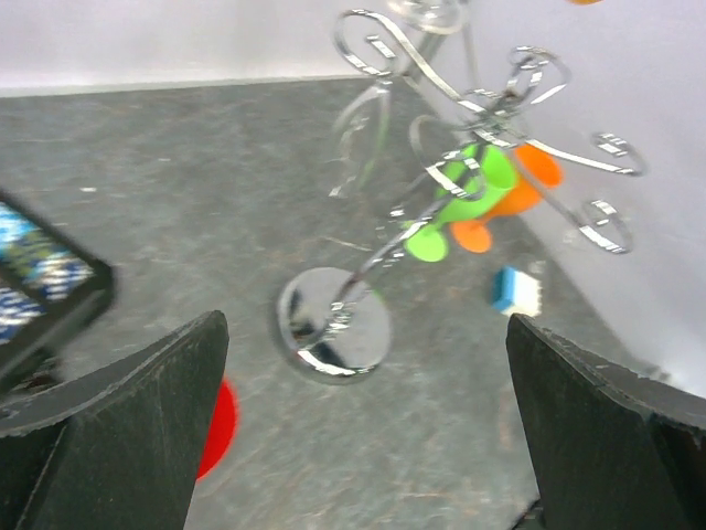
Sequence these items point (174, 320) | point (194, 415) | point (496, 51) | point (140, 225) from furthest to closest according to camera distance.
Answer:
point (496, 51) → point (140, 225) → point (174, 320) → point (194, 415)

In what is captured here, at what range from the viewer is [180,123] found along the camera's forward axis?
2.111ft

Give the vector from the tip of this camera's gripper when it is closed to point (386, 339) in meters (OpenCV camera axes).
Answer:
(0.035, 0.069, 0.415)

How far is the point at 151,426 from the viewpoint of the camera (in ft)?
0.323

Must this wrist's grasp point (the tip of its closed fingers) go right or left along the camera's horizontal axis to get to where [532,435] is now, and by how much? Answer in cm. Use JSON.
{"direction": "right", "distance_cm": 4.2}

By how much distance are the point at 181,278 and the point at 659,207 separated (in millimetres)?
690

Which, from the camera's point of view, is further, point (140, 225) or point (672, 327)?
point (672, 327)

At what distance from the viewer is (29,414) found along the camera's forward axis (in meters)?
0.078

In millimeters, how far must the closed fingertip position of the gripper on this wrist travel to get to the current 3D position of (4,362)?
353

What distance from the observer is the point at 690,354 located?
0.734m

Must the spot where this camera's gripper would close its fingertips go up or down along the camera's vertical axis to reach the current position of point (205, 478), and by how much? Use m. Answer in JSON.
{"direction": "down", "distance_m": 0.171}

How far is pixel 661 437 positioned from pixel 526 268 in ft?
2.431

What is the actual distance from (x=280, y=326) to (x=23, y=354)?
0.227m

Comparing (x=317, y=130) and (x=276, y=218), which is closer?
(x=276, y=218)

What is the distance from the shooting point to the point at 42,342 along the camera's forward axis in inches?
15.24

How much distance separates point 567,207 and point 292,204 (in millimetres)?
489

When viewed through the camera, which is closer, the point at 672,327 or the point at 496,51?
the point at 672,327

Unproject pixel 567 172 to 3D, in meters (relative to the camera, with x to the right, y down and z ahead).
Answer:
(0.371, -0.159, 0.805)

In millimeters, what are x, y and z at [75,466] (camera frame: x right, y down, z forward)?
(-42, 31, 74)

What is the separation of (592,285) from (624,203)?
5.77 inches

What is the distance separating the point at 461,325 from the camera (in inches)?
25.40

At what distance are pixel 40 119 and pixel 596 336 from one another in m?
0.825

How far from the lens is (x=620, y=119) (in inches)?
28.24

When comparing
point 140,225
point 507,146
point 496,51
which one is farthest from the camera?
point 496,51

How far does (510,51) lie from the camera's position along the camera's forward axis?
0.824m

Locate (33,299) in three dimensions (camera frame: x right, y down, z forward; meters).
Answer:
(-0.262, 0.029, 0.401)

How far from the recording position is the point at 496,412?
0.589 metres
